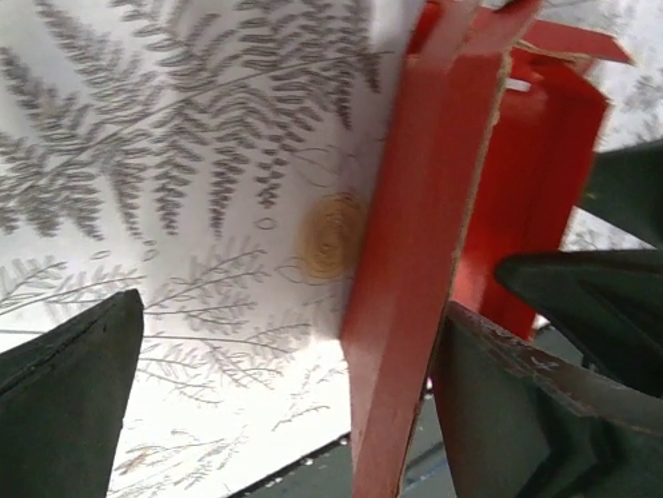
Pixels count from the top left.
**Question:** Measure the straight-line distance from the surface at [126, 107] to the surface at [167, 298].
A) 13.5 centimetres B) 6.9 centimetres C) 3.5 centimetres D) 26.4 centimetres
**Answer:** B

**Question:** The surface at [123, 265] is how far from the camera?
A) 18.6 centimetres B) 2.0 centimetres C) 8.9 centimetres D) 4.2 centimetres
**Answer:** A

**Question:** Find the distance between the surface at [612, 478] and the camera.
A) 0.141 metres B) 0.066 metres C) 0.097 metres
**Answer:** B

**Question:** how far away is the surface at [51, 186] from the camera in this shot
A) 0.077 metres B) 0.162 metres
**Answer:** B

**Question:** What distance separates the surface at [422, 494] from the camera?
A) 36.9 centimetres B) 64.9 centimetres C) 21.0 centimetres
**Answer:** A

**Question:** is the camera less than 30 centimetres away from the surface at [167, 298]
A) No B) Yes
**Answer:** B

